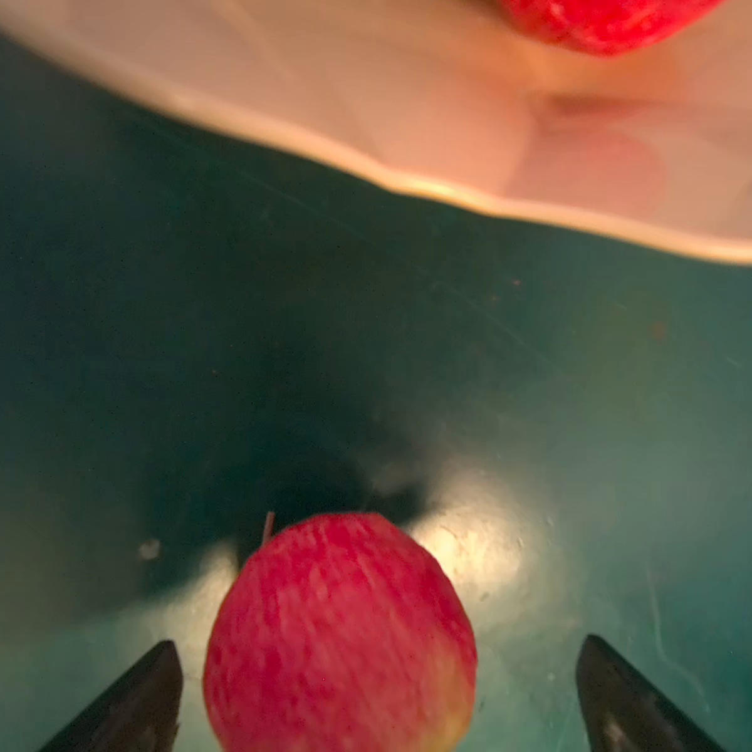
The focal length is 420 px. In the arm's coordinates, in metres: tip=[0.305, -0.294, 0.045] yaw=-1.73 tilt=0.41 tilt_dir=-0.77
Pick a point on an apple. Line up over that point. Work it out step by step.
Apple: pixel (340, 633)
Going straight down, the gripper lands at: (382, 626)
Gap right in the picture ≈ -0.010 m
Gap up in the picture ≈ 0.008 m
Picture right, in the arm's axes = (cos(yaw), sin(yaw)) = (cos(-1.73), sin(-1.73)) = (-0.159, -0.987)
Picture up, in the arm's axes = (-sin(yaw), cos(yaw)) = (0.987, -0.159)
Move = gap right × picture right + gap up × picture up = -0.010 × (-0.159, -0.987) + 0.008 × (0.987, -0.159) = (0.009, 0.009) m
New position = tip + move = (0.305, -0.294) + (0.009, 0.009) = (0.314, -0.285) m
Distance to move = √(0.009² + 0.009²) = 0.013 m
Already lined up (within 0.02 m)? 0.013 < 0.02, so yes
